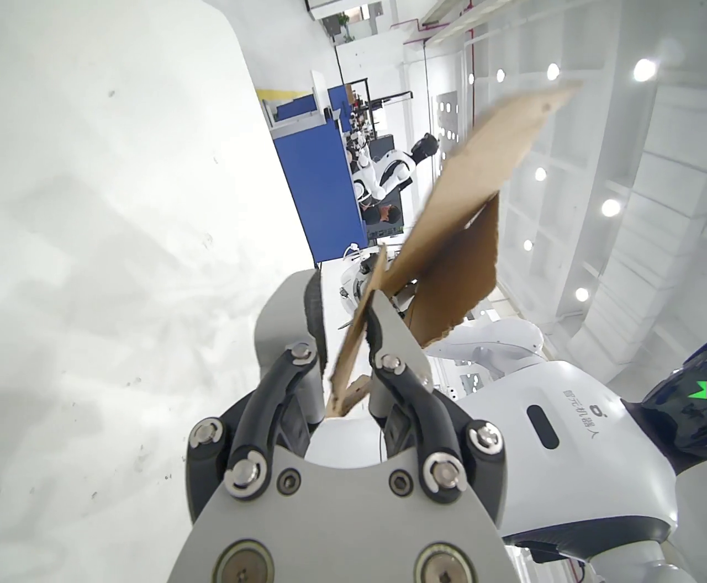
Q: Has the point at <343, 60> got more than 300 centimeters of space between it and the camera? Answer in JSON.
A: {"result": true}
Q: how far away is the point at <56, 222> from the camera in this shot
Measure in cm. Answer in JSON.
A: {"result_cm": 17}
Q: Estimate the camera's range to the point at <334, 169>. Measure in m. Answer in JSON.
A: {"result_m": 1.13}
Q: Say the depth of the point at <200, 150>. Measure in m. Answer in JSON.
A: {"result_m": 0.35}
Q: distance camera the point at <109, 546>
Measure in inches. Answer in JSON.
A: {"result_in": 6}
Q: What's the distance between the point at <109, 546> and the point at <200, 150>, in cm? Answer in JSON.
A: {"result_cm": 42}
